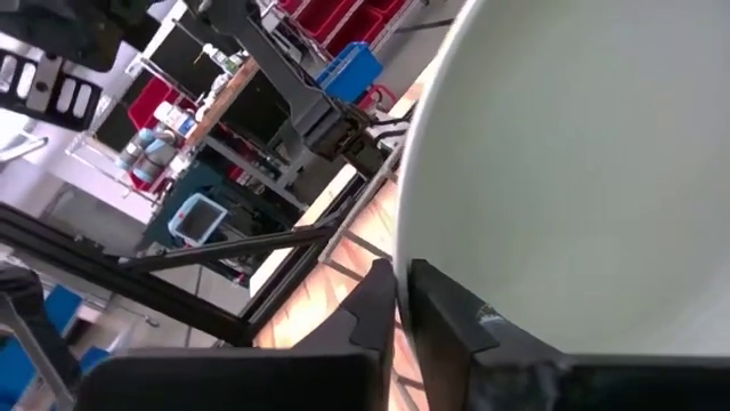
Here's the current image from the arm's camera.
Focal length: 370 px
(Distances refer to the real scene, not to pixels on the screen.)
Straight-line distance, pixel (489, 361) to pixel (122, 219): 196 inches.
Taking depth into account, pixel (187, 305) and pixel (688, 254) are 24 inches apart.
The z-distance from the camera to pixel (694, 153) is 5 inches.
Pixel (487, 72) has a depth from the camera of 4 inches.
